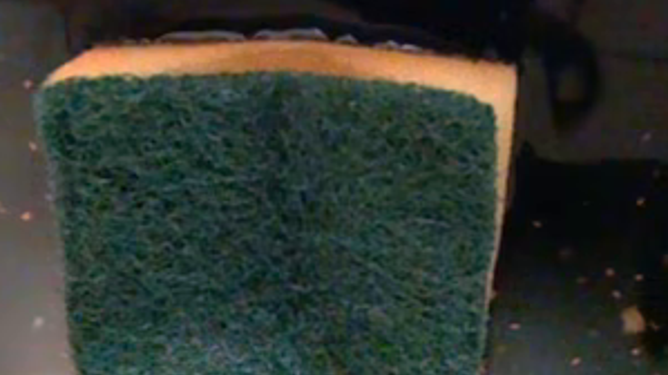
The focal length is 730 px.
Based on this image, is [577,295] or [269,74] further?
[577,295]

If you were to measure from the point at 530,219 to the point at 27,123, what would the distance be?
76mm

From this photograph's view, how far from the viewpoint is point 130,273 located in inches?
3.63

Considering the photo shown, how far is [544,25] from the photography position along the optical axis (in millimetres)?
99

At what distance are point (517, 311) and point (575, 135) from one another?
0.028 metres

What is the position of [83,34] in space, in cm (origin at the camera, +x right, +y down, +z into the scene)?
(-3.6, -2.2, 10.5)

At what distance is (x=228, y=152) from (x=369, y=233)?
0.064ft

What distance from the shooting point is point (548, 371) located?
112 millimetres

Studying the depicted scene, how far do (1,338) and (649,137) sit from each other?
10.4cm

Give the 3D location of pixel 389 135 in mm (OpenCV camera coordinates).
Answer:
(7, -6, 86)

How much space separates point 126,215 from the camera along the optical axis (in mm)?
90

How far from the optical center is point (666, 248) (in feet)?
0.346

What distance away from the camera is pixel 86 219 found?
0.091 meters

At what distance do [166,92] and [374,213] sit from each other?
29 mm

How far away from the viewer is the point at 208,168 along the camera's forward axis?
0.088 m

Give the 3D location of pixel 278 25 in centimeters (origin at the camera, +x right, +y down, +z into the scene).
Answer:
(-0.8, -2.3, 10.2)

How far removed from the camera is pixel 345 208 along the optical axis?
0.290ft

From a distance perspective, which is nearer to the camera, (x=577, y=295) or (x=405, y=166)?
(x=405, y=166)

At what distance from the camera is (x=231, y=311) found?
0.093 m
